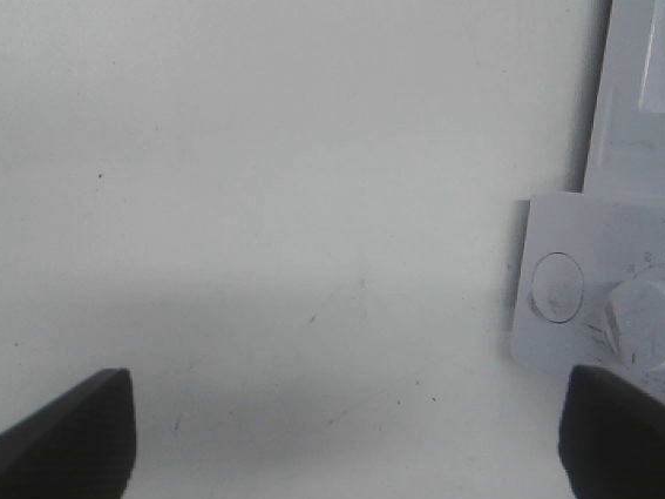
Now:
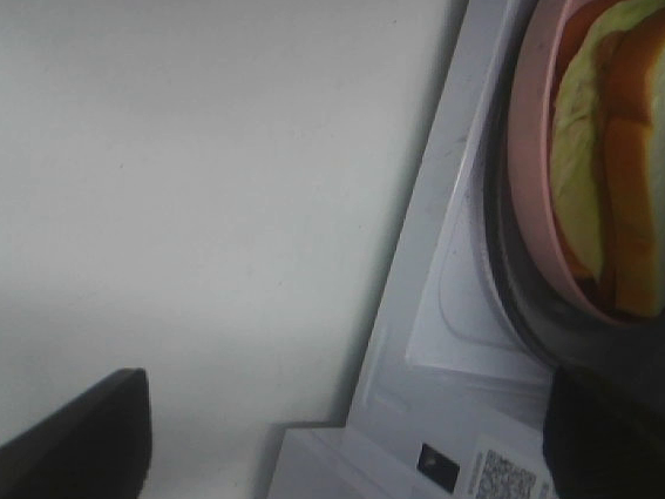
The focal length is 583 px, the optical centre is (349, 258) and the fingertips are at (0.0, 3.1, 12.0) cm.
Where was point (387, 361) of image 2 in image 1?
[618, 118]
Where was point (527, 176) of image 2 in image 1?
out of view
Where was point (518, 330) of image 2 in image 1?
out of view
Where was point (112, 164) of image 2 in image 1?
out of view
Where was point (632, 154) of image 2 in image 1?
out of view
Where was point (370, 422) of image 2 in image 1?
[609, 175]
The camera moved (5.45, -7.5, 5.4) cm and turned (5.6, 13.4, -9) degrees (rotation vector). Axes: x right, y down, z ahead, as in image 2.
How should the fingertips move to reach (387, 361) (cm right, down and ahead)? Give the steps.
Match in image 1: (618, 118)
Lens distortion: small
Corrected for the turn = (618, 118) rotated by (-5.6, -13.4, 9) degrees = (476, 215)
Parallax in y = 215 - 361 = -146 px
Pixels from centre = 215 - 258 = -43 px
Depth = (focal length · move down - pixels from centre · move ahead) / parallax = (583 · (-7.5) - (-43) · 5.4) / (-146) = (-4372.5 - (-232.2)) / (-146) = -4140.3 / (-146) = 28.4 cm
Right of the camera = (x - centre x) · depth / focal length = (387 - 349) · 28.4 / 583 = 1.9 cm
Down from the camera = (y - centre y) · depth / focal length = (361 - 258) · 28.4 / 583 = 5.0 cm
Offset = (right, down, depth) - fingertips = (1.9, 5.0, 28.4) - (0.0, 3.1, 12.0) = (1.9, 1.9, 16.4) cm
Would the fingertips close on that exact spot? no
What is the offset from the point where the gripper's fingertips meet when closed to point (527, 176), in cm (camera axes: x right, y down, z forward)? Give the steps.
Match in image 1: out of view, so can't triangulate
Estimated depth ≈ 25.2 cm
Right of the camera = (x - centre x) · depth / focal length = (527 - 349) · 25.2 / 583 = 7.7 cm
Down from the camera = (y - centre y) · depth / focal length = (176 - 258) · 25.2 / 583 = -3.5 cm
Offset = (right, down, depth) - fingertips = (7.7, -3.5, 25.2) - (0.0, 3.1, 12.0) = (7.7, -6.6, 13.2) cm
Would the fingertips close on that exact spot? no
